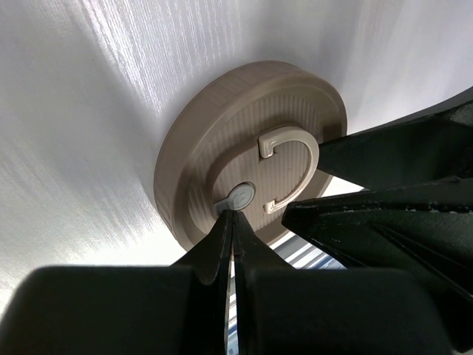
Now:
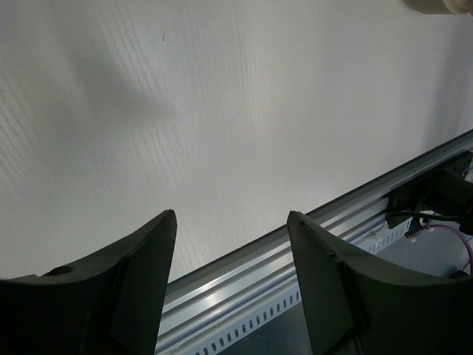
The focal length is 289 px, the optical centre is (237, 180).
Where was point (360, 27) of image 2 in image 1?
out of view
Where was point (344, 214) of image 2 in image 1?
hidden
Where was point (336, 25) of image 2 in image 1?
out of view
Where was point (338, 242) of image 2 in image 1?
on the gripper
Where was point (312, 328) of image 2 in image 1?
on the gripper
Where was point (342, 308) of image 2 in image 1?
on the gripper
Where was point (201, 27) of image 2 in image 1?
out of view
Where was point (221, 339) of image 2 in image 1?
out of view
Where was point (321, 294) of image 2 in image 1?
on the gripper
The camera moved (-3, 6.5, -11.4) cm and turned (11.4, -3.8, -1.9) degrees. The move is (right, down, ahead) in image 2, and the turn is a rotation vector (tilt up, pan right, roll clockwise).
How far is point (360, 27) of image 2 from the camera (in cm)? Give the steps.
Match in image 1: out of view, so can't triangulate
Depth by eye ≈ 26.5 cm
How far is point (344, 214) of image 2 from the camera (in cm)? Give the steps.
Match in image 1: hidden, so can't triangulate
Depth by eye ≈ 38.0 cm
